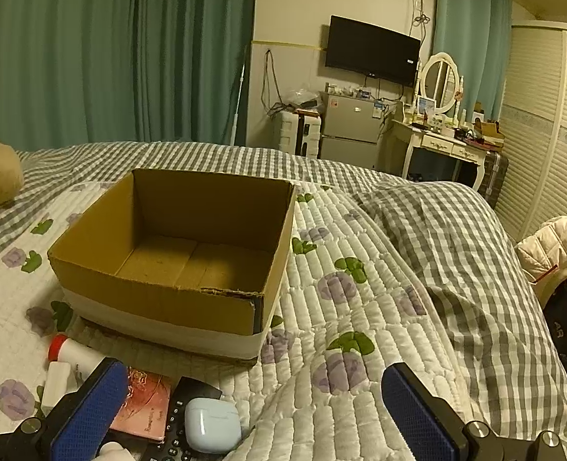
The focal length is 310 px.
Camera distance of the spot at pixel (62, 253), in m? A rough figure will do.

0.25 m

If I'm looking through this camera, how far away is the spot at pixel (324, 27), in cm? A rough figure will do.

201 cm

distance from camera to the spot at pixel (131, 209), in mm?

389 mm

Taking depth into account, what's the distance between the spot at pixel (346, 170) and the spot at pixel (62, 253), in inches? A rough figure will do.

25 in

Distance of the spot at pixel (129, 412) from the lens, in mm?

191 mm

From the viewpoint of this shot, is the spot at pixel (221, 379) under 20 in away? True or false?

true

